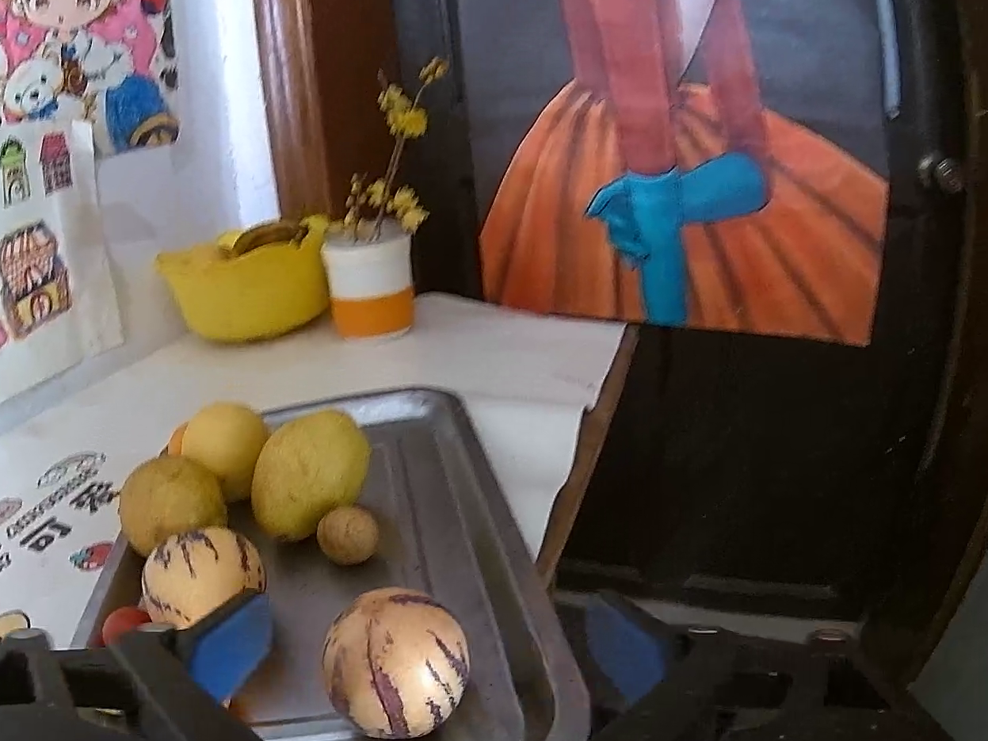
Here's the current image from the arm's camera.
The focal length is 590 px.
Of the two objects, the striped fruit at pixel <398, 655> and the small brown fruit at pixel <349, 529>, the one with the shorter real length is the small brown fruit.
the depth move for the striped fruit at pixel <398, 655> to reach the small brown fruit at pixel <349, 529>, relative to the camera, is farther
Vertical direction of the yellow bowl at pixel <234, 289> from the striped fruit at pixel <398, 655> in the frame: up
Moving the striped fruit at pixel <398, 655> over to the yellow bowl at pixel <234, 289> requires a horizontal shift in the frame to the left.
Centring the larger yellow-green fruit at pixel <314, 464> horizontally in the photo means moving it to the right.
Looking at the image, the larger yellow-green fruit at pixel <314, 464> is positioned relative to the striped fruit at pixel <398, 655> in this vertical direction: up.
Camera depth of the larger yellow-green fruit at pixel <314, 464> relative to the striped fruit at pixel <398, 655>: farther.
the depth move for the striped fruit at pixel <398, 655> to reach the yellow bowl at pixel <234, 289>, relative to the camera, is farther
